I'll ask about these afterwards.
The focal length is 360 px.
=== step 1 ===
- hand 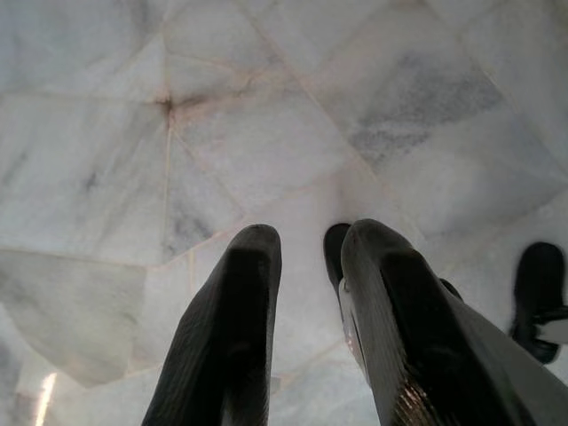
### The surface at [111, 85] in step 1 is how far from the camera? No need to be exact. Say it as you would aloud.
Seven hundred thirteen millimetres

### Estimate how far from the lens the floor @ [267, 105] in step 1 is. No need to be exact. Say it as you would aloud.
Six hundred sixty-seven millimetres

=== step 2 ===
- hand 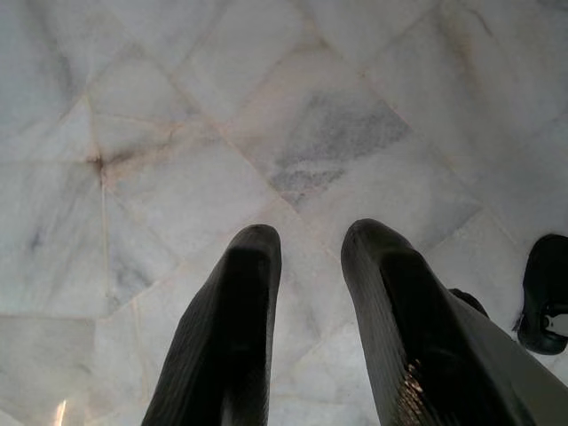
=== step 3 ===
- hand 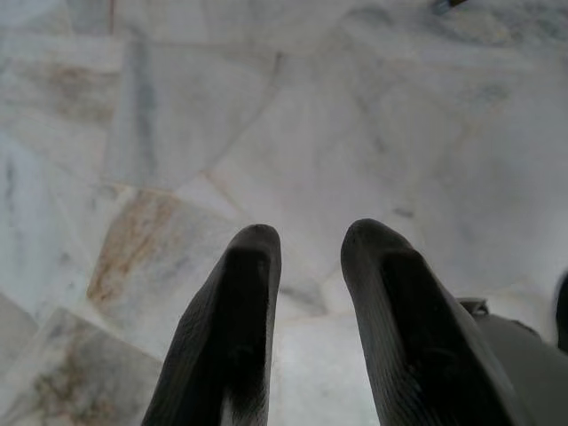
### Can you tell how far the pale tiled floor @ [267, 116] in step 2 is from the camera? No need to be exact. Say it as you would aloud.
Six hundred sixty-seven millimetres

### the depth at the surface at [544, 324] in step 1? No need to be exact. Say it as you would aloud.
Five hundred eighty-seven millimetres

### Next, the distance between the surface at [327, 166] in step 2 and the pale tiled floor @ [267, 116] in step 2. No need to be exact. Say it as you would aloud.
One hundred forty-five millimetres

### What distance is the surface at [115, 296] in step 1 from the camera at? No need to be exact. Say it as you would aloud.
Seven hundred thirteen millimetres

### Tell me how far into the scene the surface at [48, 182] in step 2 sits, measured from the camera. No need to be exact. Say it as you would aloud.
Seven hundred forty-seven millimetres

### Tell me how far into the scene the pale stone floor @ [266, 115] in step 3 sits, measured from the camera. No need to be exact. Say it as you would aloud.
Seven hundred eight millimetres

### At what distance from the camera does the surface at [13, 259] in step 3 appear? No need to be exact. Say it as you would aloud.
Eight hundred fifty-three millimetres

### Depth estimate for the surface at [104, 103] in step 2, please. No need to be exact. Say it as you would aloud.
Seven hundred twenty millimetres

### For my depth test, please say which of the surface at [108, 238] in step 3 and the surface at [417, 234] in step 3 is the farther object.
The surface at [108, 238] in step 3

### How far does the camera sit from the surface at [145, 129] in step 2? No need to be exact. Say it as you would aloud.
Seven hundred six millimetres

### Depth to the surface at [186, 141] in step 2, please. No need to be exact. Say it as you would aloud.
Six hundred ninety-three millimetres

